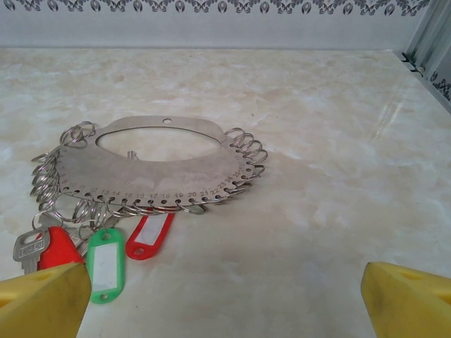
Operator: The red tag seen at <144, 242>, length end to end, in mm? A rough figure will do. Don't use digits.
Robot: thirty-eight millimetres
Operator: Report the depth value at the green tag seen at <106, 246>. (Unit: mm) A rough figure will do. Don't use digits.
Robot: one hundred eighty-six millimetres
